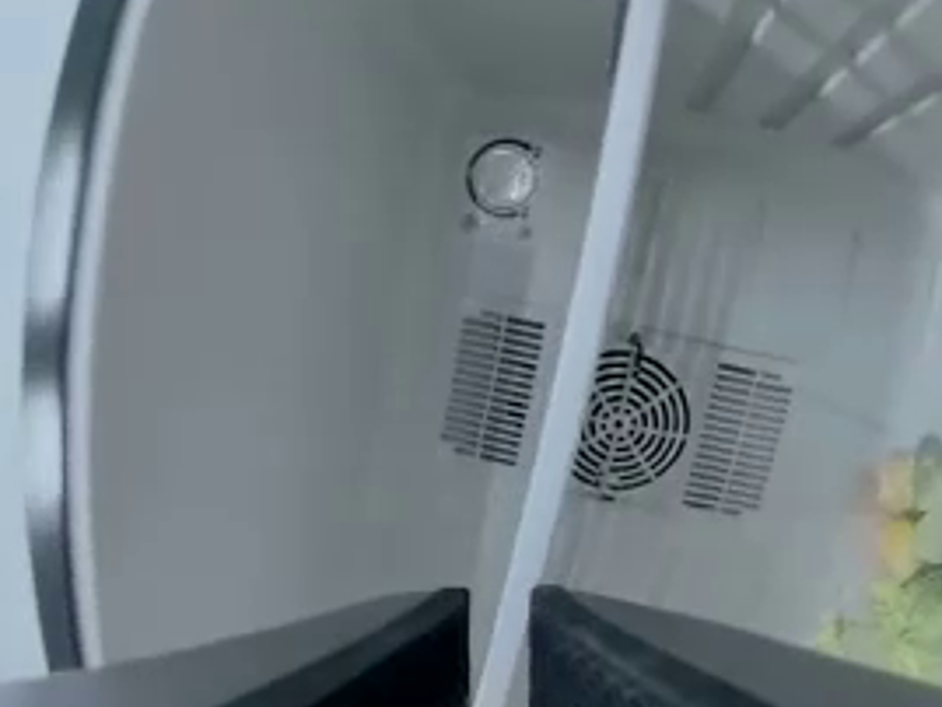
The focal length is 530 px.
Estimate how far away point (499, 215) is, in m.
0.300
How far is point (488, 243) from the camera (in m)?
0.302
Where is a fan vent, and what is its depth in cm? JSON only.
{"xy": [625, 414], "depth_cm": 29.7}
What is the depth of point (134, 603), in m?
0.128
